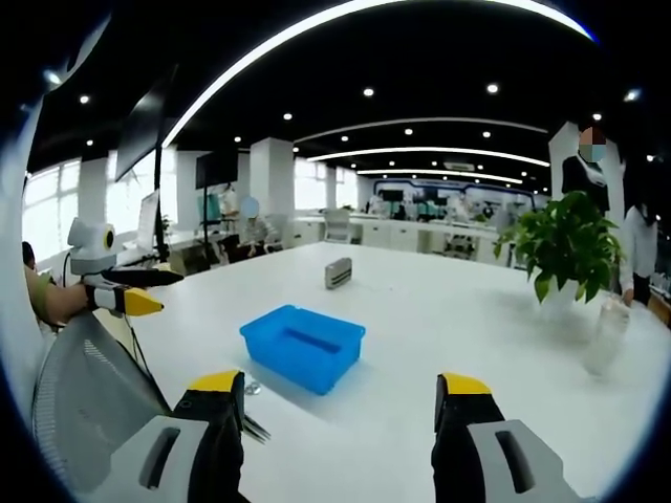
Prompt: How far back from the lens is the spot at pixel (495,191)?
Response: About 4283mm

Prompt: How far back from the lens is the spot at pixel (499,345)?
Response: About 327mm

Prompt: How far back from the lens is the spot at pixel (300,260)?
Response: About 960mm

